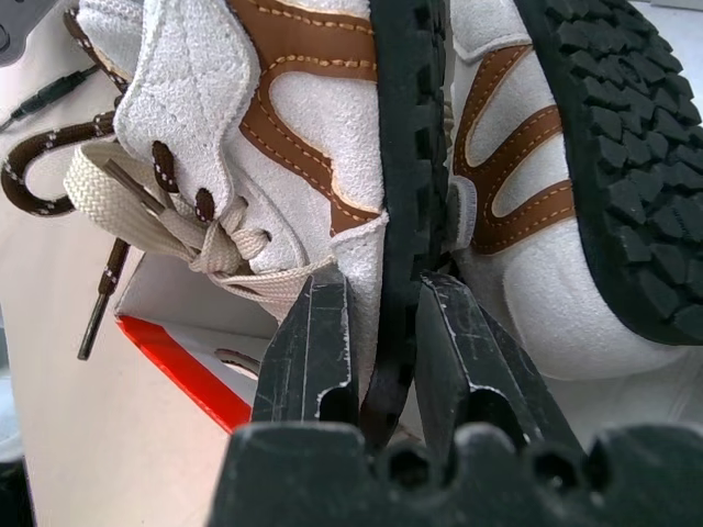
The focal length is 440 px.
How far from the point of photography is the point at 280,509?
0.155 ft

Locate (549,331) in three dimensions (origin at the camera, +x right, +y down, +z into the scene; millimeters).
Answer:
(47, 17, 103)

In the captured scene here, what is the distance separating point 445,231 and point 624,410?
0.242 ft

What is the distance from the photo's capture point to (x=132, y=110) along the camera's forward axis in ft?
0.305

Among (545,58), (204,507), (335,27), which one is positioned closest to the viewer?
(335,27)

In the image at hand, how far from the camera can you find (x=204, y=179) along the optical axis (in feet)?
0.335

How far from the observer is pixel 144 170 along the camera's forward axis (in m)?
0.105

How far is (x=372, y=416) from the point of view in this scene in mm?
106

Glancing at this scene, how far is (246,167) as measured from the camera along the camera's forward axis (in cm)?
10.1

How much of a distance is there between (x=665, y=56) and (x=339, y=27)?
0.320 ft

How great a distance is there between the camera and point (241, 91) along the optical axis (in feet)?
0.288

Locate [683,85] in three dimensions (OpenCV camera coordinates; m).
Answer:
(0.089, -0.047, 0.116)

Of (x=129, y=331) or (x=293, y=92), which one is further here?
(x=129, y=331)

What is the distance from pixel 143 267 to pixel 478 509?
111 millimetres

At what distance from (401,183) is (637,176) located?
54 millimetres

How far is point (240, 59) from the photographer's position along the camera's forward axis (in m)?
0.084

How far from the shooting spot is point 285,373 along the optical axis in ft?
0.214

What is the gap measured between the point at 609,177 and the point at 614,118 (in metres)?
0.016

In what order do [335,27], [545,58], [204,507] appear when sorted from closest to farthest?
[335,27] < [545,58] < [204,507]

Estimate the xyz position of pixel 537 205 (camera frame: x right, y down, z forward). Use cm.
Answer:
(4.5, -1.3, 10.4)

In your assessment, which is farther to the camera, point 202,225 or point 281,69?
point 202,225

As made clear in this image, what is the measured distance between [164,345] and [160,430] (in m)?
0.100
